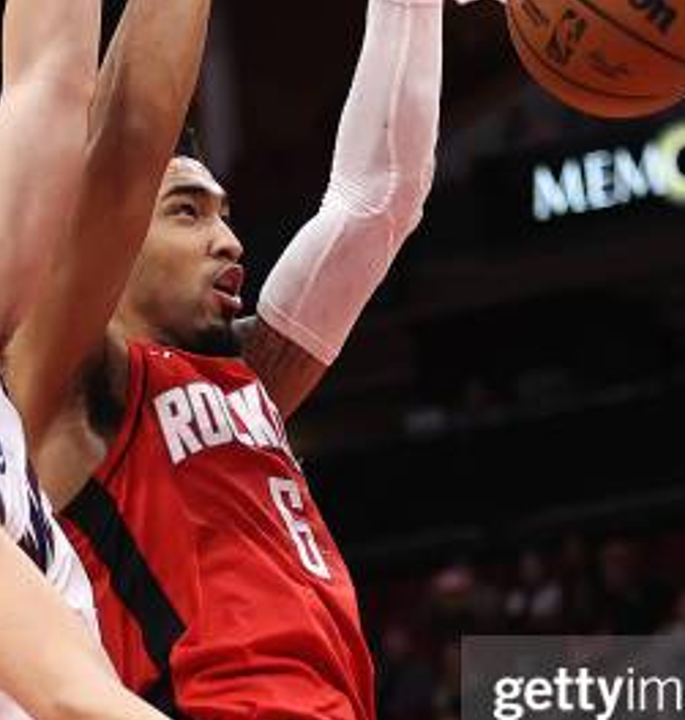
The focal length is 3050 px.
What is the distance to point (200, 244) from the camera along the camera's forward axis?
458 cm

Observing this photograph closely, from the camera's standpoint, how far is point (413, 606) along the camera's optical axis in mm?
16766

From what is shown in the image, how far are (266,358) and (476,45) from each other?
61.9 feet

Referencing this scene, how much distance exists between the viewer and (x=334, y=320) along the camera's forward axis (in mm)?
4777

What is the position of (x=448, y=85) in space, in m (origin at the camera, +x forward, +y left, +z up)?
(24.09, -0.84, 2.16)

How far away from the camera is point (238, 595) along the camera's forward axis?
4216mm

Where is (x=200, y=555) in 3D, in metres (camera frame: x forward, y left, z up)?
(4.26, 0.20, -0.27)

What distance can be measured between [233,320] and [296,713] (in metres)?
0.78

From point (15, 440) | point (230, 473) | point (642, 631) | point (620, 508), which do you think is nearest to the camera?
point (15, 440)

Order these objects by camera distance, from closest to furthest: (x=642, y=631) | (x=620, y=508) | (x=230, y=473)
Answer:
(x=230, y=473) < (x=642, y=631) < (x=620, y=508)

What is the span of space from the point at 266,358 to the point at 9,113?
2.93 feet

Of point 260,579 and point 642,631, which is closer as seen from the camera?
point 260,579

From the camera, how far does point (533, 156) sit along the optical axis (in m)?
19.0

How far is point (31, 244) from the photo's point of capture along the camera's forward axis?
4.00m

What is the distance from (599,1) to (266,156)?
16.1 m

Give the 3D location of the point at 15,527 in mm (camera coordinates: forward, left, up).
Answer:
(3593, 386, -198)

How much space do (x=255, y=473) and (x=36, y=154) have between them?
635mm

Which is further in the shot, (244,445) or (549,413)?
(549,413)

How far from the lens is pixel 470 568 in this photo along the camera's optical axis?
1725 centimetres

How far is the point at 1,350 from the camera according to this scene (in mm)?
3999

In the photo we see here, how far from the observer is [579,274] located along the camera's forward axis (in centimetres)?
1994

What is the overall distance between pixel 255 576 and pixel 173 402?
0.29 m
